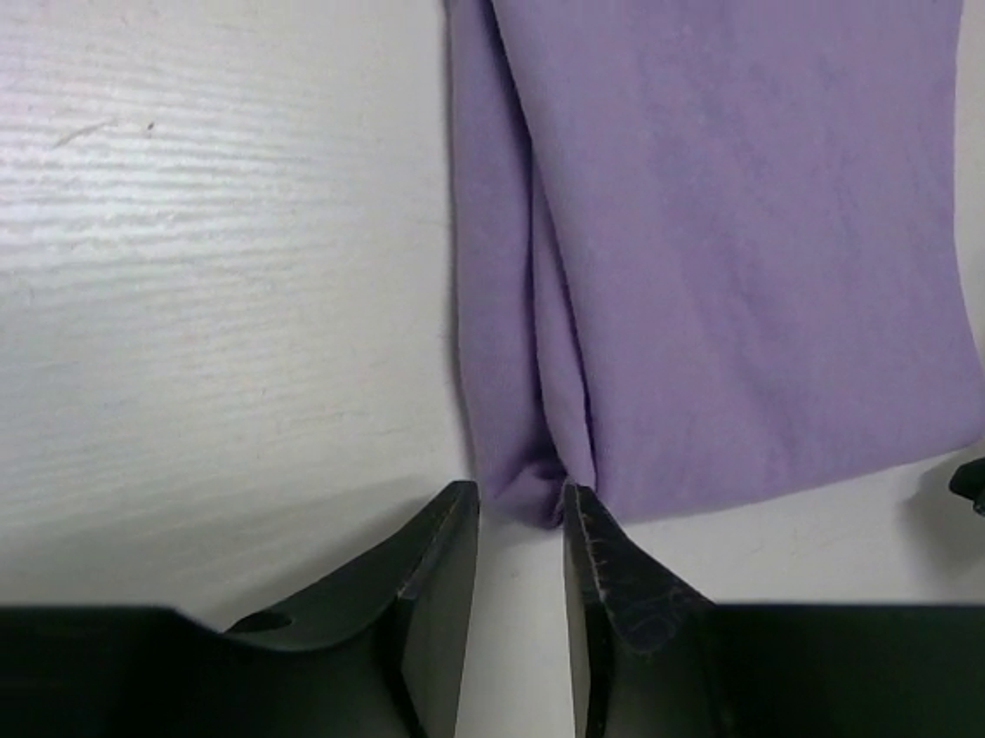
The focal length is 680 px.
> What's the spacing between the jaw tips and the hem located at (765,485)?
0.094 m
